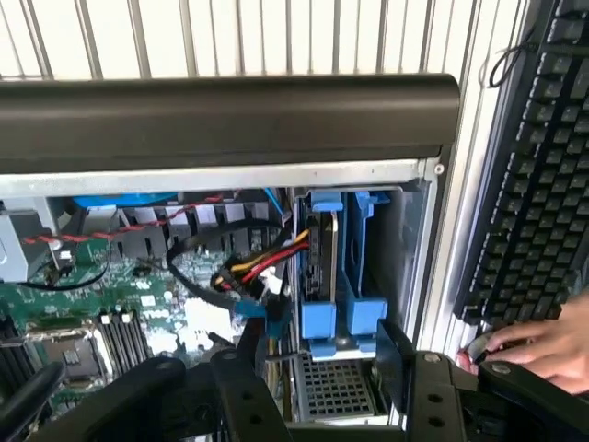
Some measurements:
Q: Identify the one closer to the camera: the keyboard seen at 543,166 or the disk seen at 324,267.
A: the disk
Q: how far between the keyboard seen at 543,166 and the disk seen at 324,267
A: approx. 26.0 cm
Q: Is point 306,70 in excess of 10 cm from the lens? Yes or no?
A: yes
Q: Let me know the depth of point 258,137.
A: approx. 16.5 cm
